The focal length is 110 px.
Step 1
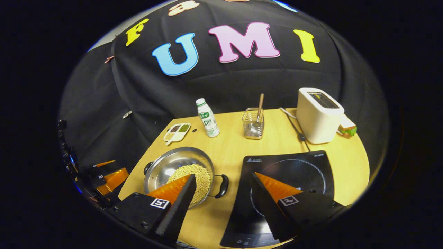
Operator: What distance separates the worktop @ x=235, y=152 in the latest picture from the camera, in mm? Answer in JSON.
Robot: {"value_mm": 425}
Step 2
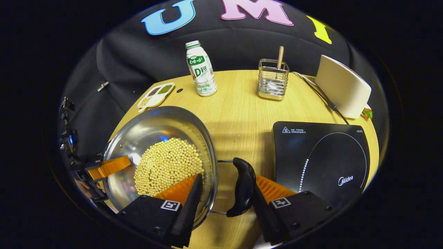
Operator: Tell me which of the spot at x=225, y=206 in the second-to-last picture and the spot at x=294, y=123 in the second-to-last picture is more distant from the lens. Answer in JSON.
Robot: {"value": "spot at x=294, y=123 in the second-to-last picture"}
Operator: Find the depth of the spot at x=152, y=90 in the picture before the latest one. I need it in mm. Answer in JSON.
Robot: {"value_mm": 676}
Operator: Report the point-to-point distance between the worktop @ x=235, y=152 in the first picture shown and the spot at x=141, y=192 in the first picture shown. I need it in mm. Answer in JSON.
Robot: {"value_mm": 497}
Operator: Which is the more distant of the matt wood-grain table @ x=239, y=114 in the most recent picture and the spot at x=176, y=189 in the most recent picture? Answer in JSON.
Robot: {"value": "matt wood-grain table @ x=239, y=114 in the most recent picture"}
